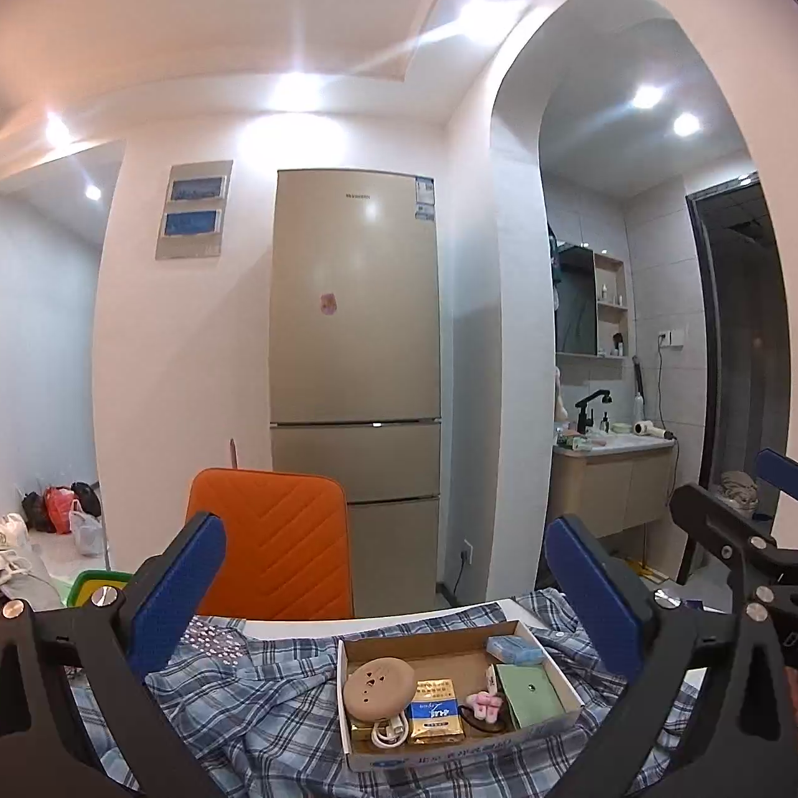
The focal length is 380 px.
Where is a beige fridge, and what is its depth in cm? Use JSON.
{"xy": [355, 299], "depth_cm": 109.0}
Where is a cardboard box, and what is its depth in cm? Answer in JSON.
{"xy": [455, 653], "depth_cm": 41.3}
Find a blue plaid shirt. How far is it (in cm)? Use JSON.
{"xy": [254, 712], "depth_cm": 28.0}
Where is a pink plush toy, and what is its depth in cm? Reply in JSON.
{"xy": [486, 703], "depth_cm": 29.5}
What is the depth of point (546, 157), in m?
1.64
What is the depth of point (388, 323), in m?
1.11
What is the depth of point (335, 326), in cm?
108.4
